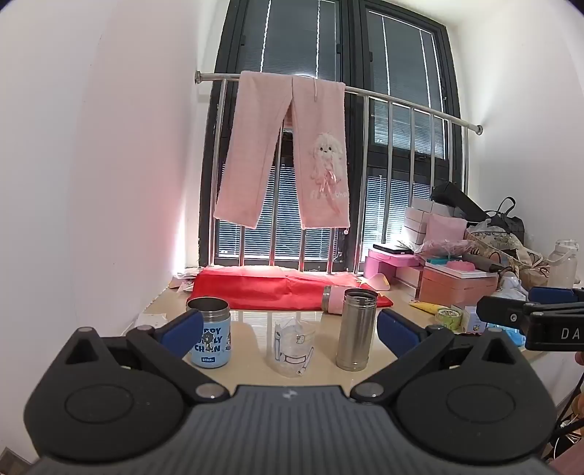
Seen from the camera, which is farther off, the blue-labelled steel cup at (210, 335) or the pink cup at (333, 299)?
the pink cup
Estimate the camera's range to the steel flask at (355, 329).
45.9 centimetres
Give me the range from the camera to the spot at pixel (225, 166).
104.4 centimetres
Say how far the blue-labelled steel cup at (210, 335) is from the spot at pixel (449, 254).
79.8 centimetres
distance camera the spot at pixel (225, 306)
47.5 centimetres
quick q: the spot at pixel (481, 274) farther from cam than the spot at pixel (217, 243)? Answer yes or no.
no
